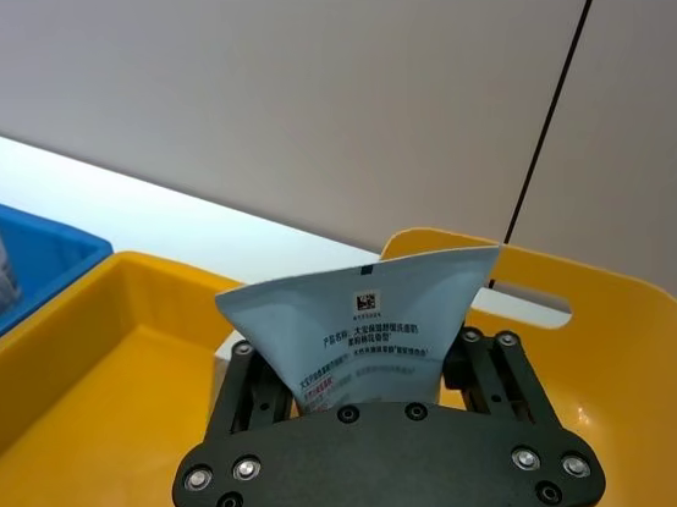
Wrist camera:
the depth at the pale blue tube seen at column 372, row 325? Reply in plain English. I'd say 0.147m.
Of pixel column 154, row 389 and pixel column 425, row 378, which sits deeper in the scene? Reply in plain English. Pixel column 154, row 389 is the farther one.
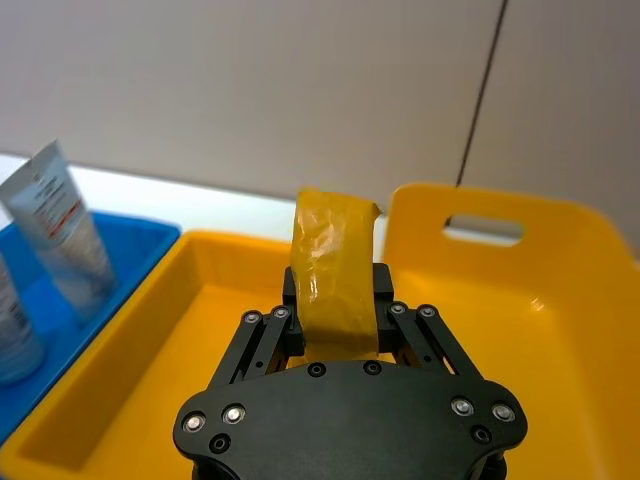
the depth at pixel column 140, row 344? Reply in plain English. I'd say 0.325m.
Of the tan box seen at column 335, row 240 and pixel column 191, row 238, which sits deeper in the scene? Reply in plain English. Pixel column 191, row 238 is the farther one.
